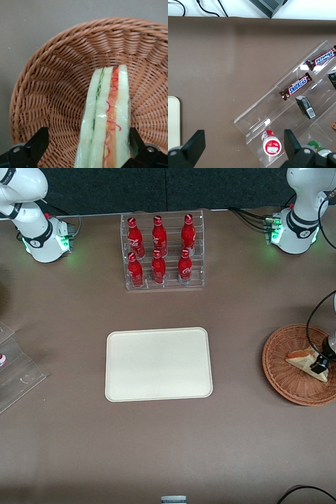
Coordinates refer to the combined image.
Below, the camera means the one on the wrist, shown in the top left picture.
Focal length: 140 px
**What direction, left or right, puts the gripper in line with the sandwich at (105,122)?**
Right.

